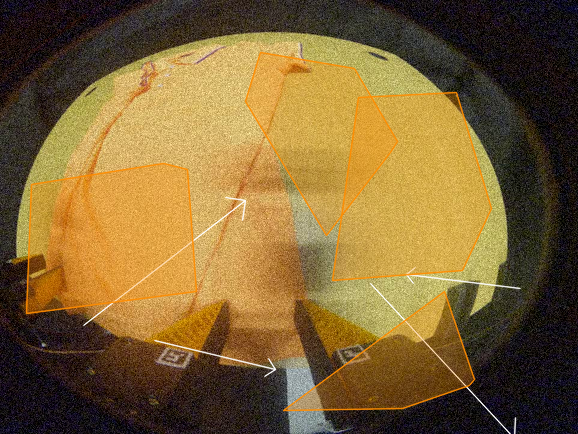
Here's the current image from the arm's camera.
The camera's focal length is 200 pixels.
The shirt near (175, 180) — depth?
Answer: 0.149 m
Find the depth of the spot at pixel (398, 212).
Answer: 0.158 m
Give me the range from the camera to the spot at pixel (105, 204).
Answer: 0.137 m
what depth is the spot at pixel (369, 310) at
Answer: 0.138 m
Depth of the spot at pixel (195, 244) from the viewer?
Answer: 0.139 m
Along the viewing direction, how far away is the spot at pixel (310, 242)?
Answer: 0.149 m
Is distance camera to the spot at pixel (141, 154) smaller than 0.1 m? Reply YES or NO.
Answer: NO
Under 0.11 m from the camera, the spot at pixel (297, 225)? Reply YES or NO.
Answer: NO
